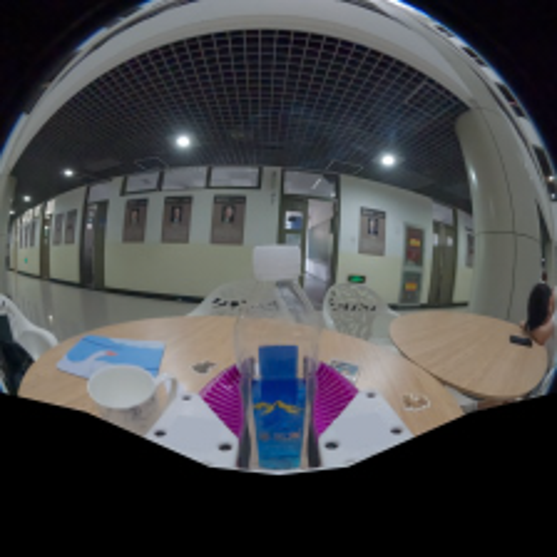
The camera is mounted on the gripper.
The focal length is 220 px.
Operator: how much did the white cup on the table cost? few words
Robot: Can't tell from a photo
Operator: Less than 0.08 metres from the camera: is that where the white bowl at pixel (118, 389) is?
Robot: No.
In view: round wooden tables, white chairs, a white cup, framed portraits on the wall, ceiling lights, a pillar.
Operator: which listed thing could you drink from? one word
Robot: Cup
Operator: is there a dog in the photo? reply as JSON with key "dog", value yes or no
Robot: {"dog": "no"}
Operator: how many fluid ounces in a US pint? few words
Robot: 16 fluid ounces
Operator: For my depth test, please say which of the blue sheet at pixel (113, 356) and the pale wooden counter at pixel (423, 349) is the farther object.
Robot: The pale wooden counter.
